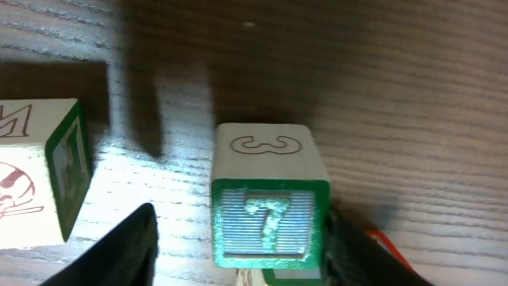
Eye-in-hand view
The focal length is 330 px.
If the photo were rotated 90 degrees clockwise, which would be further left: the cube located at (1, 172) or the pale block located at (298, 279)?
the pale block
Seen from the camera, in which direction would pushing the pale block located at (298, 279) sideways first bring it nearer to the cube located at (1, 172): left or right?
left
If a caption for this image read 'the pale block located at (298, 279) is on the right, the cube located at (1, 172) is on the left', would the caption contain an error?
no
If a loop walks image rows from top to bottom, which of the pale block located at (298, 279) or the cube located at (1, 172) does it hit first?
the cube
